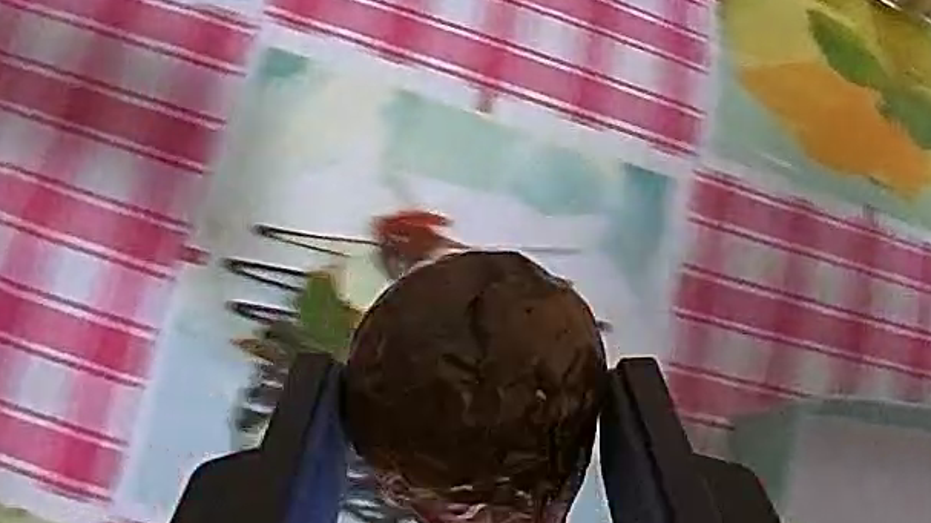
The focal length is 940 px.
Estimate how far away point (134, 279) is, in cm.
20.4
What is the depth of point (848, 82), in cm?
28.9
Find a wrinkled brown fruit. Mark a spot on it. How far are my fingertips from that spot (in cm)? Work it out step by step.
Where the fingertips would meet: at (461, 377), depth ≈ 13.1 cm
Wrinkled brown fruit: at (468, 398), depth ≈ 10.0 cm
Forward = object depth − fingertip depth = 10.0 − 13.1 = -3.1 cm
Right of the fingertips ≈ 0.1 cm
Down from the fingertips ≈ -0.6 cm
Distance = √(forward² + right² + down²) = √((-3.1)² + 0.1² + (-0.6)²) = 3.2 cm
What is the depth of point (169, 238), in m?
0.210
